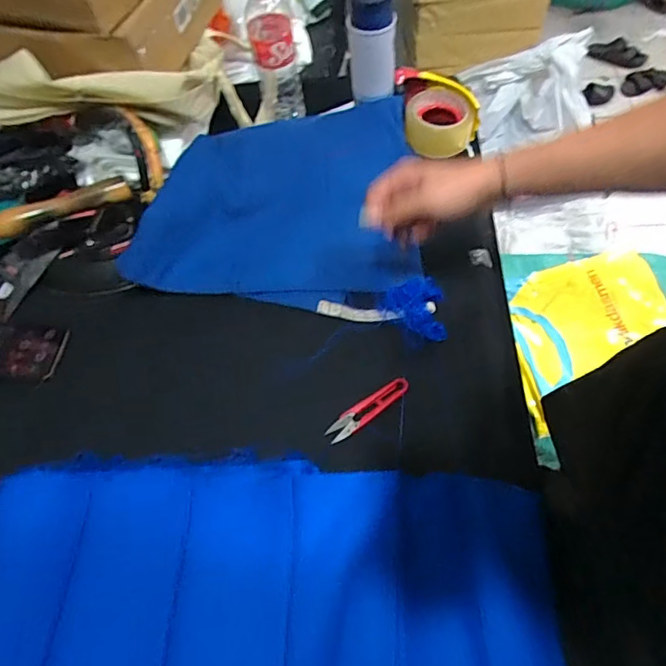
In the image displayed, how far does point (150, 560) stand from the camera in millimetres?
493

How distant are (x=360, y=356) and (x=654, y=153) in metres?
0.35

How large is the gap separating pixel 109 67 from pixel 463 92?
1.647ft

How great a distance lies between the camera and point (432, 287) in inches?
23.97

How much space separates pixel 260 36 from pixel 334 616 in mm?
757

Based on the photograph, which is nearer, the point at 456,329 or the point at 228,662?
the point at 228,662

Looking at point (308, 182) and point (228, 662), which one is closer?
point (228, 662)

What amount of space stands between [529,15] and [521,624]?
136.5 cm

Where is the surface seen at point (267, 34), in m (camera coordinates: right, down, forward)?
(-0.096, -0.439, 0.739)

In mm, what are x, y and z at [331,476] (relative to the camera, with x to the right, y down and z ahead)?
(-1, 132, 468)

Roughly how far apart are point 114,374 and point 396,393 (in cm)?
32.6

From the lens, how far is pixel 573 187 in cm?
48.4

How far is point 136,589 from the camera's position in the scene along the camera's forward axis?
1.603ft

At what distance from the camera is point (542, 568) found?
463mm

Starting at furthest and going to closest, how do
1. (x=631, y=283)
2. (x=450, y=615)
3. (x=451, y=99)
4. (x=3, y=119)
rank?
(x=631, y=283) > (x=451, y=99) > (x=3, y=119) > (x=450, y=615)

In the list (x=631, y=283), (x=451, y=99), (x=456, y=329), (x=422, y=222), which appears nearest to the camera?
(x=422, y=222)

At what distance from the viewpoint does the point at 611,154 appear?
452 mm

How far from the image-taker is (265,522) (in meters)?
0.48

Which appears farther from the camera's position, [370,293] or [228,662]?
[370,293]

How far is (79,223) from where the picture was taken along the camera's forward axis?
680mm

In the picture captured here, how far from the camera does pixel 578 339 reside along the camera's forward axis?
89.5cm

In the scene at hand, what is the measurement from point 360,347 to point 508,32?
3.818 ft

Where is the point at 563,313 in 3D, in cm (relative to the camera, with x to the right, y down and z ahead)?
(42.5, -3.6, 92.1)
